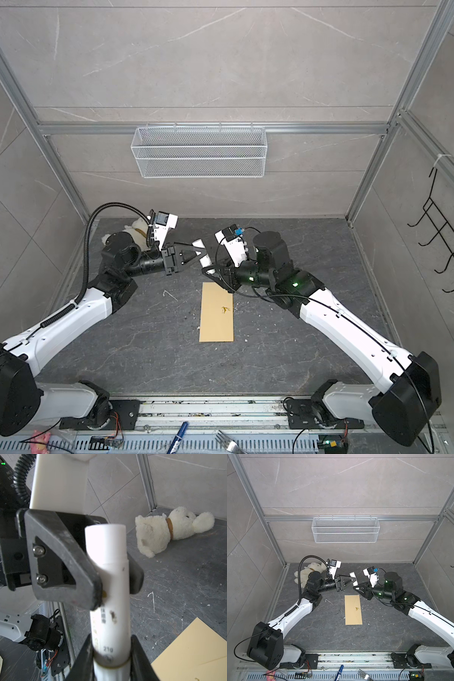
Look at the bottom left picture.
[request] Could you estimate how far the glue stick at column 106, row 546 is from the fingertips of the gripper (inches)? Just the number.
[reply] 2.7
